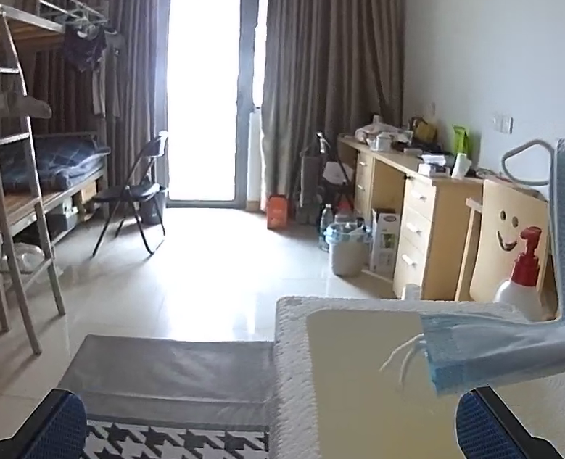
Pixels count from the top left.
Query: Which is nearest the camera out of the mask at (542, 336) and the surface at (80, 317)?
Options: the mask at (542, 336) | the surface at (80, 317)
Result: the mask at (542, 336)
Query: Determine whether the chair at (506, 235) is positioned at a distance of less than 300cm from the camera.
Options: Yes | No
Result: Yes
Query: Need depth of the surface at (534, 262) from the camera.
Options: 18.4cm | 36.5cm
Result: 36.5cm
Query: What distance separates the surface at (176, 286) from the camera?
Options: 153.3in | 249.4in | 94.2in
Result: 94.2in
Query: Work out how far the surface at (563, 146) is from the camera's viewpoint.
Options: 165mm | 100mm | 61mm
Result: 165mm
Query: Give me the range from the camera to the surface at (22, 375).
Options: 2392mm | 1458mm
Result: 1458mm
